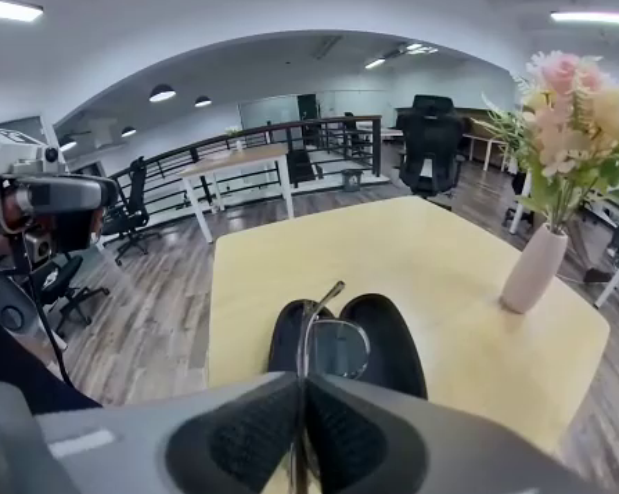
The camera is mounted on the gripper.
From this vantage point, how far off is the spot at pixel 262,181?
1) 3.29 metres 2) 7.08 metres 3) 1.53 metres
1

From this vantage point, how far off is the spot at pixel 288,92?
1) 2.31 metres 2) 3.97 metres
2

From this vantage point, how far off is the spot at pixel 151,204?
1) 3.01 metres 2) 1.41 metres 3) 0.66 metres
1

From this vantage point, how far off is the spot at pixel 140,235?
1) 2.35 metres 2) 1.43 metres
1

